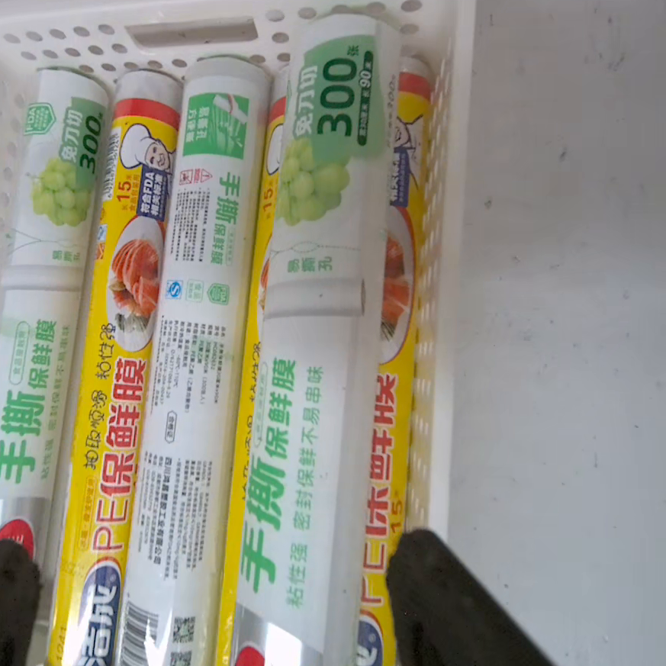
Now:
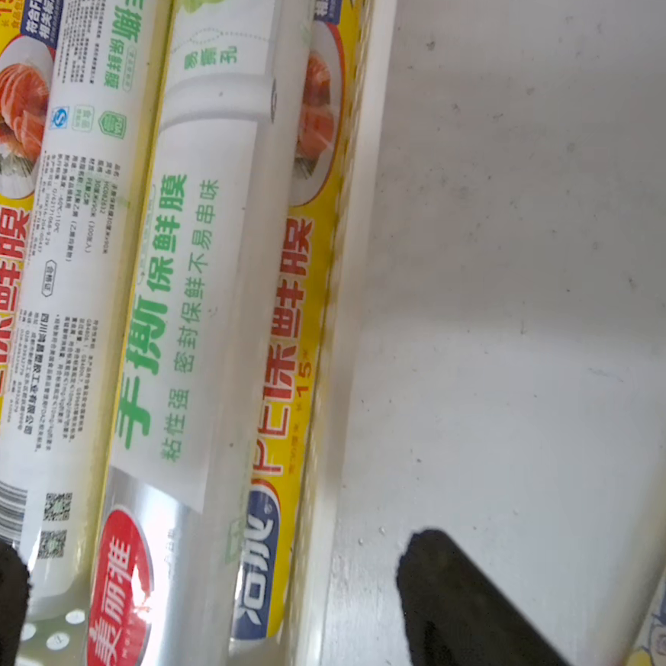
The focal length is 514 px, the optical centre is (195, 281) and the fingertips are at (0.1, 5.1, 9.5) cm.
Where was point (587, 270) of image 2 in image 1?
[654, 408]
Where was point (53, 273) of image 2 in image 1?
[174, 422]
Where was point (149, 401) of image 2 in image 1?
[273, 553]
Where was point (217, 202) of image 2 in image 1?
[323, 385]
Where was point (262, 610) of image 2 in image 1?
out of view
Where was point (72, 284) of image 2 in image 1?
[190, 432]
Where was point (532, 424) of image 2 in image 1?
[614, 554]
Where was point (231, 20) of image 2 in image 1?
[325, 235]
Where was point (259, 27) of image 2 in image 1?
[348, 240]
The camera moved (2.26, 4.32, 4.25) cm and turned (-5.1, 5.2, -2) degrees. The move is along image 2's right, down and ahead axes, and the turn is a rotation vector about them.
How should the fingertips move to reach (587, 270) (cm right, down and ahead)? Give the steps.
Same point in image 1: (654, 408)
Lens distortion: small, but non-square pixels can throw off triangulation
Estimated depth ≈ 21.1 cm
Right of the camera = (x − centre x) × depth ÷ focal length = (587 − 195) × 21.1 ÷ 514 = 16.1 cm
Down from the camera = (y − centre y) × depth ÷ focal length = (270 − 281) × 21.1 ÷ 514 = -0.5 cm
Offset = (right, down, depth) − fingertips = (16.1, -0.5, 21.1) − (0.1, 5.1, 9.5) = (16.0, -5.6, 11.6) cm
If I closed now, would that point be between the fingertips? no
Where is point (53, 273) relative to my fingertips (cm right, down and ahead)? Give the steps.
Same point in image 1: (174, 422)
Lens distortion: small, but non-square pixels can throw off triangulation
Estimated depth ≈ 20.8 cm
Right of the camera = (x − centre x) × depth ÷ focal length = (53 − 195) × 20.8 ÷ 514 = -5.7 cm
Down from the camera = (y − centre y) × depth ÷ focal length = (273 − 281) × 20.8 ÷ 514 = -0.3 cm
Offset = (right, down, depth) − fingertips = (-5.7, -0.3, 20.8) − (0.1, 5.1, 9.5) = (-5.8, -5.4, 11.3) cm
If I closed now, would that point be between the fingertips? no
